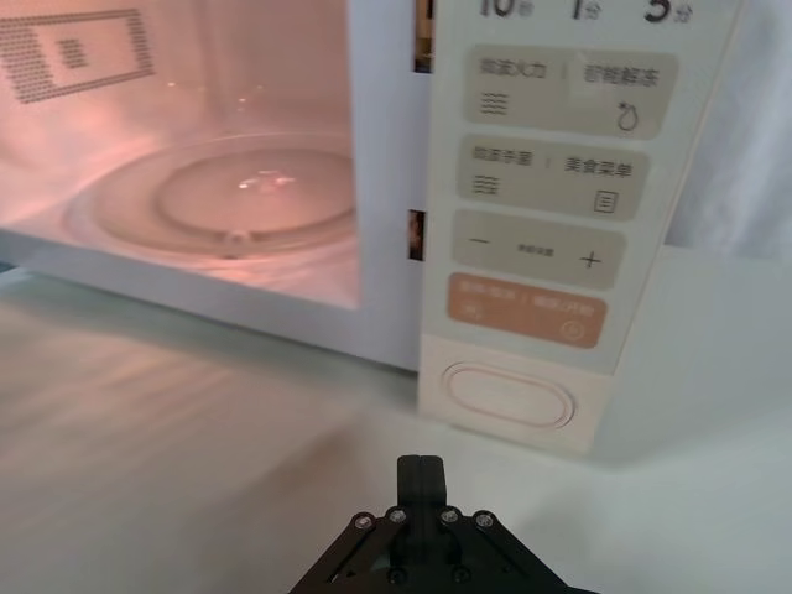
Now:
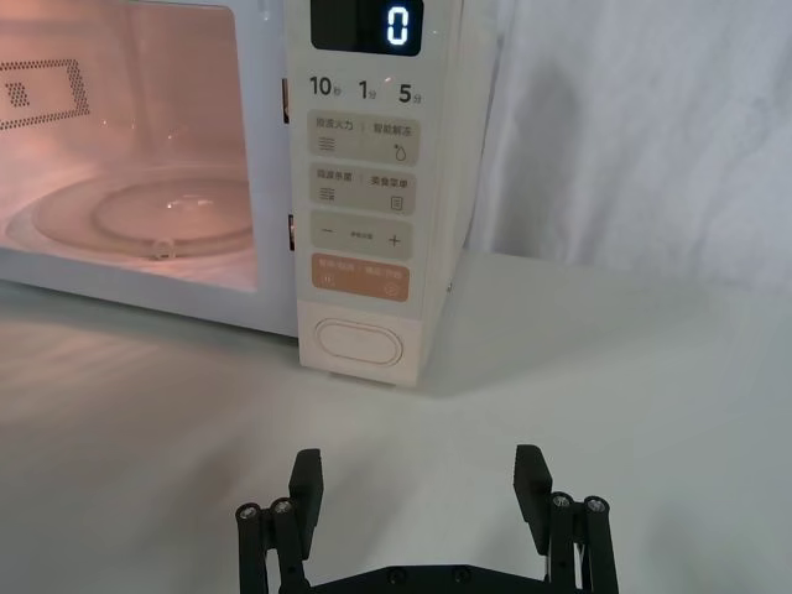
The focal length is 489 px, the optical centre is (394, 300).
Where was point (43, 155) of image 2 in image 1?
[104, 126]
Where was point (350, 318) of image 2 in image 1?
[500, 364]
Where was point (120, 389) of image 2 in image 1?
[187, 435]
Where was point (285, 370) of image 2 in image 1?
[389, 411]
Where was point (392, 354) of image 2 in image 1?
[558, 416]
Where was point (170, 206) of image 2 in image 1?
[244, 185]
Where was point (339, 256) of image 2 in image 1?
[494, 279]
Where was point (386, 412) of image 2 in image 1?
[540, 490]
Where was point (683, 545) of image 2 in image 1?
out of view
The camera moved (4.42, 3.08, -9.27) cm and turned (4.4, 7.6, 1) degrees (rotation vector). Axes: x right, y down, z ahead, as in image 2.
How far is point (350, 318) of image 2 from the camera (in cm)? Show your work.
Same point in image 1: (500, 364)
Lens distortion: small
Corrected for the turn = (500, 364) rotated by (-4.4, -7.6, -1) degrees = (436, 400)
Shift in x = 436 - 350 = 86 px
Pixels from centre = 436 - 394 = 42 px
Depth = (focal length × move right - pixels from centre × move ahead) / shift = (489 × 4.42 - 42 × (-9.27)) / 86 = (2161.38 - (-389.34)) / 86 = 2550.72 / 86 = 29.7 cm
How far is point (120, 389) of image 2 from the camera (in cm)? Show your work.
Same point in image 1: (187, 435)
Lens distortion: small
Corrected for the turn = (187, 435) rotated by (-4.4, -7.6, -1) degrees = (102, 492)
Shift in y = 492 - 389 = 103 px
Pixels from centre = 492 - 300 = 192 px
Depth = (focal length × move down - pixels from centre × move ahead) / shift = (489 × 3.08 - 192 × (-9.27)) / 103 = (1506.12 - (-1779.84)) / 103 = 3285.96 / 103 = 31.9 cm
